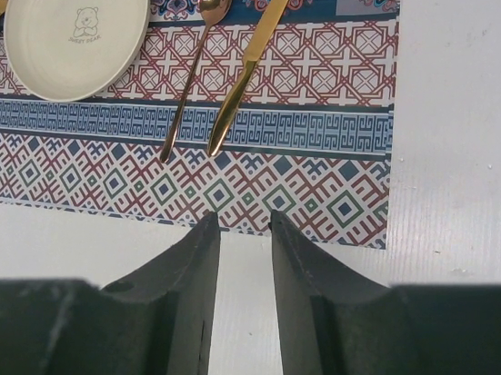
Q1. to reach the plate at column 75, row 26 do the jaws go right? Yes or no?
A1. no

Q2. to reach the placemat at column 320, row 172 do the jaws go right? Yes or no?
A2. yes

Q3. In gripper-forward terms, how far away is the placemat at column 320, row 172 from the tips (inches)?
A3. 5.3 in

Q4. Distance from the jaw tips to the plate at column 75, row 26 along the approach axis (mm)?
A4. 327 mm

